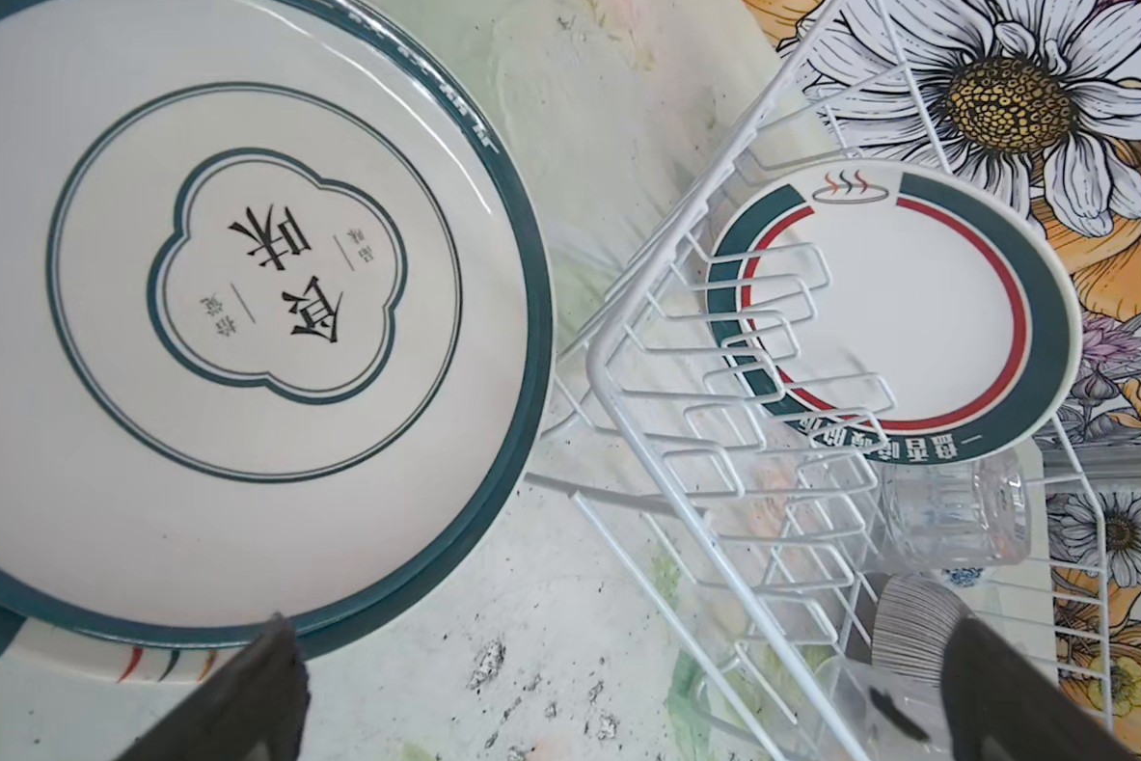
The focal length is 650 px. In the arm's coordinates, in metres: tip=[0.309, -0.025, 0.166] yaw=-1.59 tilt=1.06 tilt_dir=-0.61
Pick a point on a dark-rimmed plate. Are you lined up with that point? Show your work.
Dark-rimmed plate: pixel (893, 312)
Where the gripper would land if lowered vertically: (294, 614)
Gap right in the image ≈ 0.250 m
Gap up in the image ≈ 0.121 m
Image right, in the arm's axes = (cos(yaw), sin(yaw)) = (cos(-1.59), sin(-1.59)) = (-0.019, -1.000)
Image up, in the arm's axes = (-sin(yaw), cos(yaw)) = (1.000, -0.019)
Move = gap right × image right + gap up × image up = 0.250 × (-0.019, -1.000) + 0.121 × (1.000, -0.019) = (0.116, -0.252) m
Goal = tip + move = (0.309, -0.025) + (0.116, -0.252) = (0.425, -0.277) m
Length of the move = √(0.116² + (-0.252)²) = 0.277 m
Lined up (within 0.02 m)? 0.277 ≥ 0.02, so no
